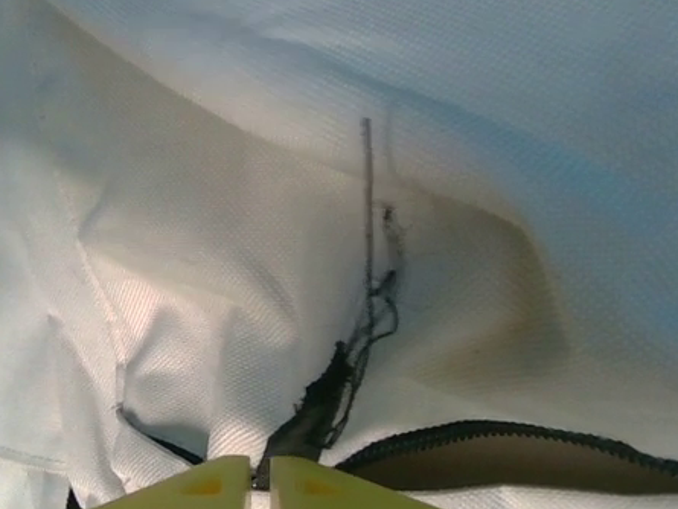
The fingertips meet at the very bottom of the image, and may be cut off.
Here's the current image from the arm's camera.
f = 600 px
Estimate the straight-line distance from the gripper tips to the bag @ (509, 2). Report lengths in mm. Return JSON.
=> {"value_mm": 97}
